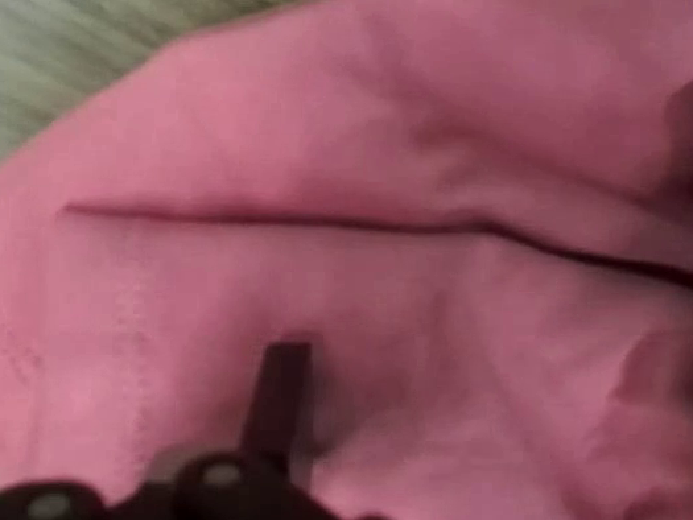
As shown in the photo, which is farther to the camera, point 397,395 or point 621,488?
point 621,488

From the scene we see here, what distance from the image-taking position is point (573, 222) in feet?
0.556

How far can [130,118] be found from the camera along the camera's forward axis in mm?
168

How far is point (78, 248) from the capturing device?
16.7 centimetres

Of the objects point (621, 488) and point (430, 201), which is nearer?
point (430, 201)

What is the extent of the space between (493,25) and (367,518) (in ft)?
0.327

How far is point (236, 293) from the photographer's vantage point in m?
0.163

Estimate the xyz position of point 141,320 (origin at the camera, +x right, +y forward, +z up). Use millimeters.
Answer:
(-34, 164, -10)

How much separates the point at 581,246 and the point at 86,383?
0.291 feet

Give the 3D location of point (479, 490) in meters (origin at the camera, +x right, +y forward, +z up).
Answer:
(0.023, 0.163, -0.039)

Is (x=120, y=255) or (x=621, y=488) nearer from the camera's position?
(x=120, y=255)

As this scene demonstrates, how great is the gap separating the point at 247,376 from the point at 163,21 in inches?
2.49

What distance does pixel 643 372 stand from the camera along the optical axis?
0.179m

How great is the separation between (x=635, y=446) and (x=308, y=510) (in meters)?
0.097

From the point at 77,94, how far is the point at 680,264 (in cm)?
11.2

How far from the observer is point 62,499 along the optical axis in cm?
10.8

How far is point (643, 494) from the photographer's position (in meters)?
0.190

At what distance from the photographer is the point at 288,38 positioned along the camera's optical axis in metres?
0.163

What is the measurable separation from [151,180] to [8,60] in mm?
31

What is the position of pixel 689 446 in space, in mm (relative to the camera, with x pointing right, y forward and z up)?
(66, 184, -36)

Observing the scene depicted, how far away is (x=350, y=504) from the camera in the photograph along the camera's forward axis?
0.522 ft
